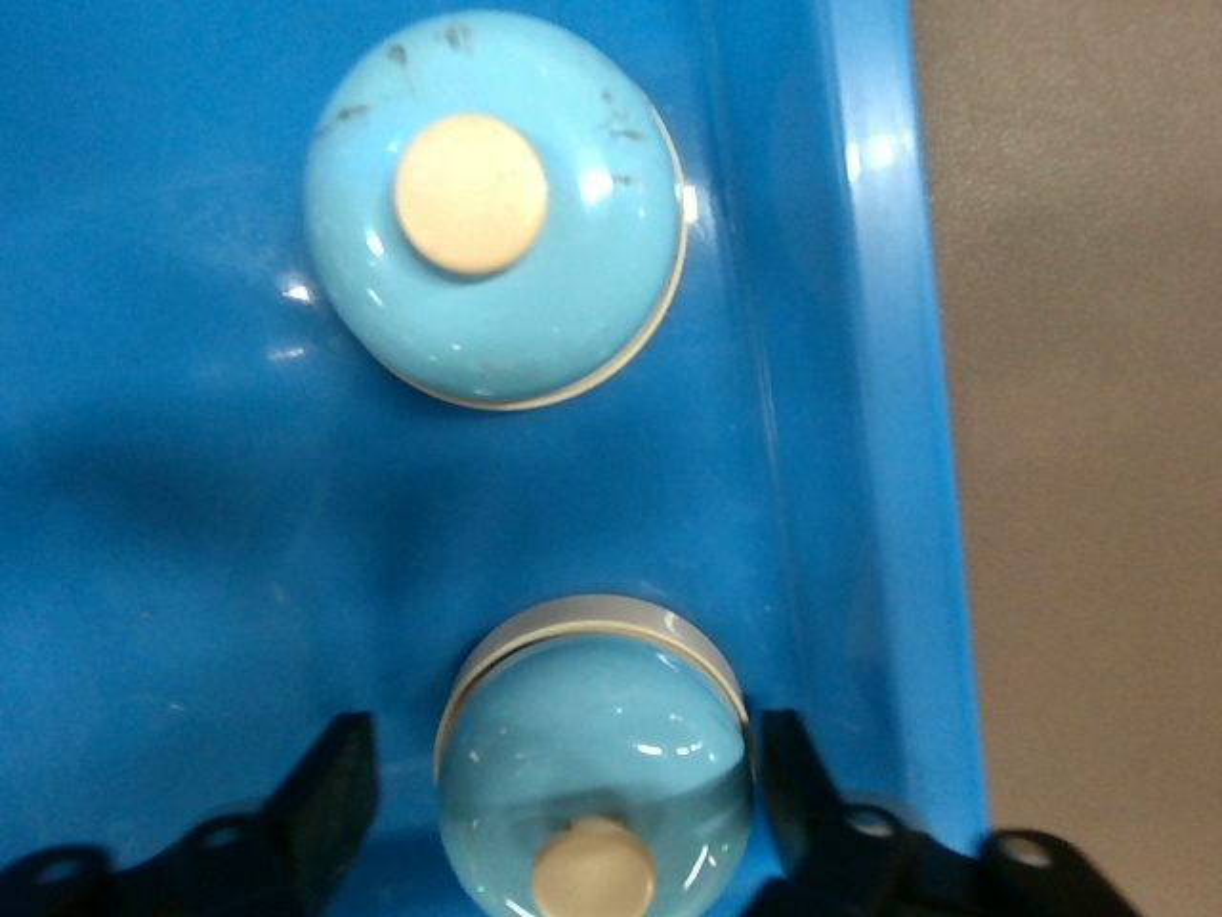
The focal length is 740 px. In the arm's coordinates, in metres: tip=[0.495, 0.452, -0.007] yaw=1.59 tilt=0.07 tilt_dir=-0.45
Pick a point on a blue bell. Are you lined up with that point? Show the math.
Blue bell: pixel (594, 755)
Spot straight below the gripper: (566, 730)
Offset right in the image ~ 0.008 m
Offset up in the image ~ 0.019 m, ignoring height (the point only appears below the landing spot because of the viewpoint)
Image right, in the arm's axes = (cos(yaw), sin(yaw)) = (cos(1.59), sin(1.59)) = (-0.019, 1.000)
Image up, in the arm's axes = (-sin(yaw), cos(yaw)) = (-1.000, -0.019)
Move = offset right * image right + offset up * image up = 0.008 * (-0.019, 1.000) + 0.019 * (-1.000, -0.019) = (-0.019, 0.008) m
New position = tip + move = (0.495, 0.452) + (-0.019, 0.008) = (0.476, 0.460) m
Distance to move = sqrt((-0.019)**2 + 0.008**2) = 0.021 m
Lined up (within 0.02 m)? 0.021 >= 0.02, so no
